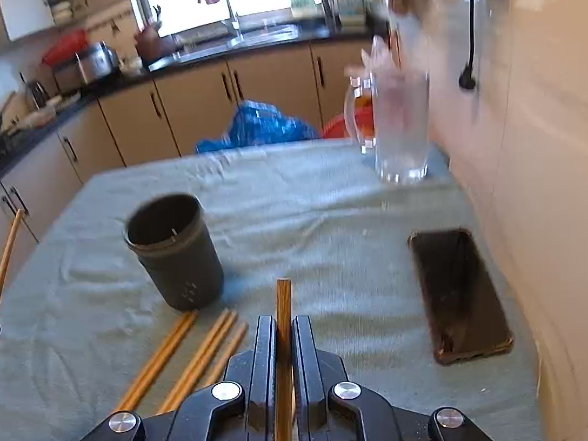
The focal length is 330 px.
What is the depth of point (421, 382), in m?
0.240
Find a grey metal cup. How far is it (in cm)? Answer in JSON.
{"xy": [189, 274], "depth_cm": 31.2}
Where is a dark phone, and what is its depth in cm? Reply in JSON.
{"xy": [468, 325], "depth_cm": 26.0}
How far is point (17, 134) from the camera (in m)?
1.159
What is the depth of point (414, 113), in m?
0.383
